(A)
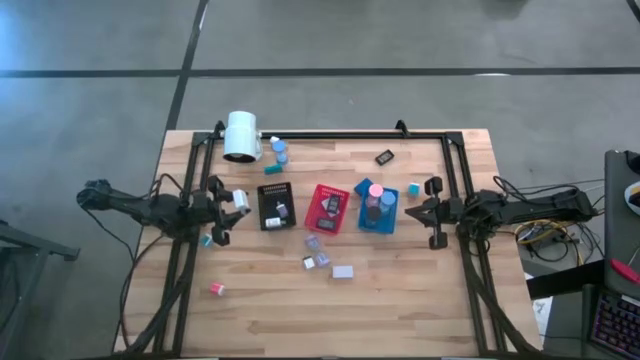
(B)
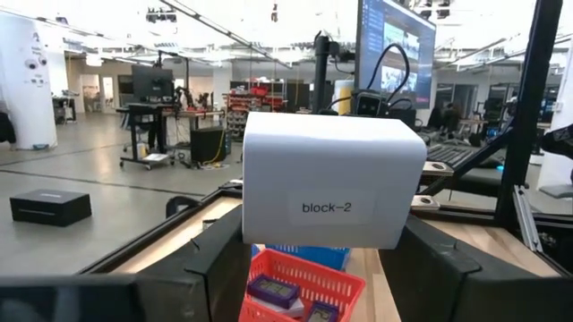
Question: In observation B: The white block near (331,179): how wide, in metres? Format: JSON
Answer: {"value_m": 0.044}

